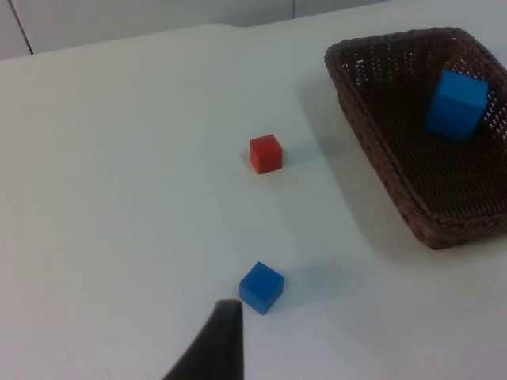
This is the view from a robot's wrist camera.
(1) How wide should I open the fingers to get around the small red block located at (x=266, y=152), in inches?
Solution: 1.5 in.
